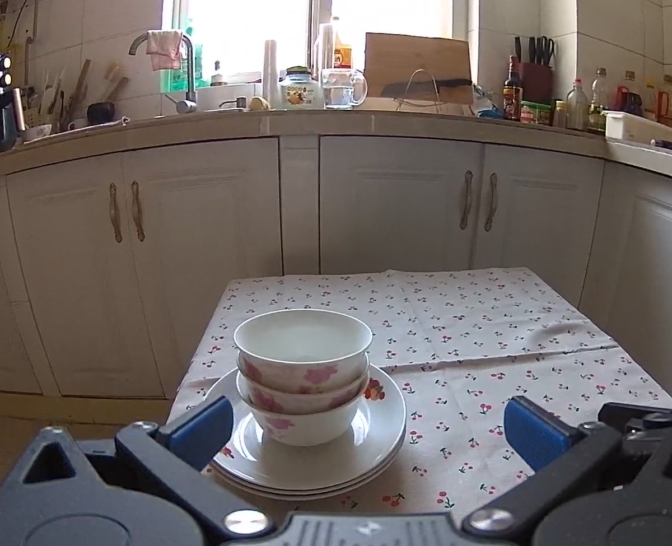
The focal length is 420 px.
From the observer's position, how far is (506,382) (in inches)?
17.13

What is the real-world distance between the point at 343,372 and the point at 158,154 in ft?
2.545

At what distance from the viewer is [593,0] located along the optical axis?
0.984m

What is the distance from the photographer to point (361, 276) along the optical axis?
73.3cm

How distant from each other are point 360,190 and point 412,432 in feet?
2.166

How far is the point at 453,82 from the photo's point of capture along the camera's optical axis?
122.8 centimetres

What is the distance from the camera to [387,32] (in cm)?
133.9

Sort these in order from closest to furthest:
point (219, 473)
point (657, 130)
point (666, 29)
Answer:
point (219, 473)
point (657, 130)
point (666, 29)

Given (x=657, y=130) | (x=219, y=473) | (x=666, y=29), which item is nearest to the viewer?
(x=219, y=473)

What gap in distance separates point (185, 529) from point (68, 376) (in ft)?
4.254

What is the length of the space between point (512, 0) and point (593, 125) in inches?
22.83

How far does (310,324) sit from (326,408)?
8.6 centimetres

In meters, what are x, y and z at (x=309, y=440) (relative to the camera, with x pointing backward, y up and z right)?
(-0.314, -0.133, -0.022)

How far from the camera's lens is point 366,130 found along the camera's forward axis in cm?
84.5

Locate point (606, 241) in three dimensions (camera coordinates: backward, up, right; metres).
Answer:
(-0.965, 0.099, 0.731)

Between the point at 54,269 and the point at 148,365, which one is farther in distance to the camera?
the point at 148,365

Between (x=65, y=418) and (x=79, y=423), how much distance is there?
0.183 ft

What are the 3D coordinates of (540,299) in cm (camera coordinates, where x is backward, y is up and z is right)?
(-63.3, -4.0, 33.7)

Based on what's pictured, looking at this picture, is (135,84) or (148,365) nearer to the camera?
(148,365)

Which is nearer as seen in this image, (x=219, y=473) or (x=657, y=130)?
(x=219, y=473)

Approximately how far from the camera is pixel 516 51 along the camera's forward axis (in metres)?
1.221

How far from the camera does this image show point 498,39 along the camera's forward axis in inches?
49.35

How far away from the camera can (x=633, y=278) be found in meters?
0.862
